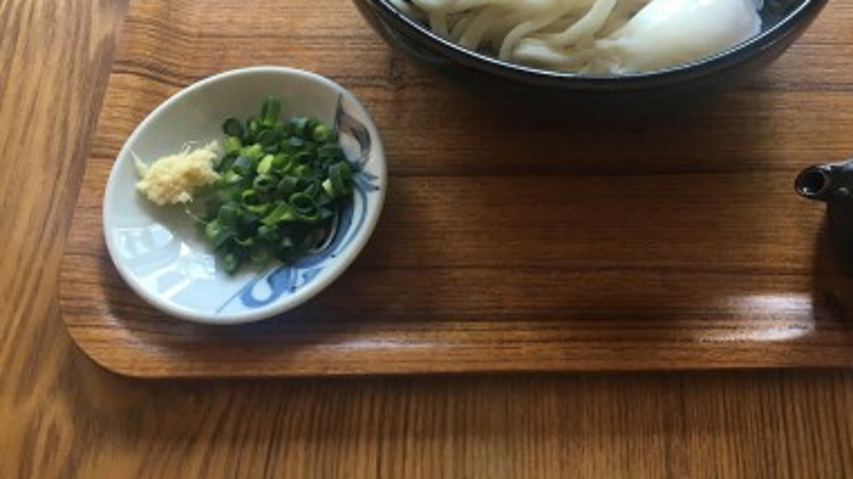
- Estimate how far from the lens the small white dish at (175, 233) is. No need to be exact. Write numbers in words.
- four hundred forty-eight millimetres
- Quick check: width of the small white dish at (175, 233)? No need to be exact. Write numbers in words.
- ninety-six millimetres
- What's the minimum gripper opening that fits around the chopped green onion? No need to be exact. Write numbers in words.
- forty-three millimetres
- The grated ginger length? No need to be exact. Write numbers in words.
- twenty-eight millimetres
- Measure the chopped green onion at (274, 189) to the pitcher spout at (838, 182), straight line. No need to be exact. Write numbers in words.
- one hundred eighty-three millimetres
